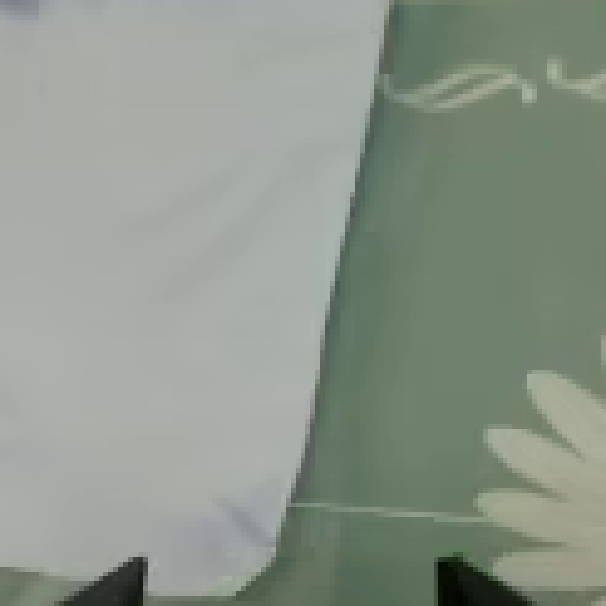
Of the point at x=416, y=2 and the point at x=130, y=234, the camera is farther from the point at x=130, y=234.
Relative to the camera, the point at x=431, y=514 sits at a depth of 12.1 inches.
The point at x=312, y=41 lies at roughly 10.1 inches from the camera.
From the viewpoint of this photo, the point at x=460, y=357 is 11.0 inches away.
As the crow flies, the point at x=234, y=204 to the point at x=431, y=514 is 4.0 inches.
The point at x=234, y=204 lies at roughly 11.3 inches from the camera.
